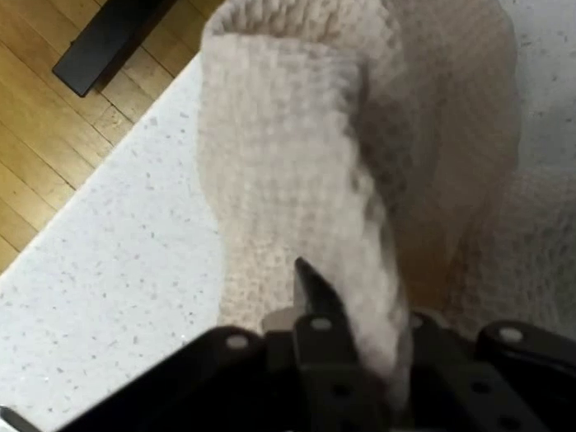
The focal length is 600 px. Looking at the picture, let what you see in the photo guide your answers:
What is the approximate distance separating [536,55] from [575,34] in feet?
0.06

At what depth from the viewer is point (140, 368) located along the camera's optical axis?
0.31 m

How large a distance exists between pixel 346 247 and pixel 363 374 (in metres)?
0.04

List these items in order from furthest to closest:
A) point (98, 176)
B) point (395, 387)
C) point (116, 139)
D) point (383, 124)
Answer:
point (116, 139)
point (98, 176)
point (383, 124)
point (395, 387)

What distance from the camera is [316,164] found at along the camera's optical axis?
138mm

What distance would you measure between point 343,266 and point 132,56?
1054 mm

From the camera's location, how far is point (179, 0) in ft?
3.56

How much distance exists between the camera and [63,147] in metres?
1.12

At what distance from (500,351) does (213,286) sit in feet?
0.64

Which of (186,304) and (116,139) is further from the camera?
(116,139)

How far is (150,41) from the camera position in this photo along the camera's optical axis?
1.09 meters

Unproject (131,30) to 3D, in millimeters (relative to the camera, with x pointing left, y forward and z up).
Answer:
(270, 1021, 318)

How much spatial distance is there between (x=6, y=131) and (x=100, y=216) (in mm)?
947

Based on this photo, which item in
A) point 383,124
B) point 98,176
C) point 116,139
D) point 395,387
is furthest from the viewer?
point 116,139

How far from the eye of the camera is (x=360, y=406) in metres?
0.09

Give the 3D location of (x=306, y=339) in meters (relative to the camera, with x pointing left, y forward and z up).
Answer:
(-0.003, 0.118, -0.024)

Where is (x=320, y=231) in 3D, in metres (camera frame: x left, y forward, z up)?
(-0.007, 0.140, -0.004)

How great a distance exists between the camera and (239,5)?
0.16 meters

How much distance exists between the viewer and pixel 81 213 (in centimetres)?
28.9

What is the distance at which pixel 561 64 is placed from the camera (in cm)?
29.1

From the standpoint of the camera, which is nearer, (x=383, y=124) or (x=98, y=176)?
(x=383, y=124)

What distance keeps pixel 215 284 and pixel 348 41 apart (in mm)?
167

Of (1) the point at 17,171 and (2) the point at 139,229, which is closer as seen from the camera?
(2) the point at 139,229
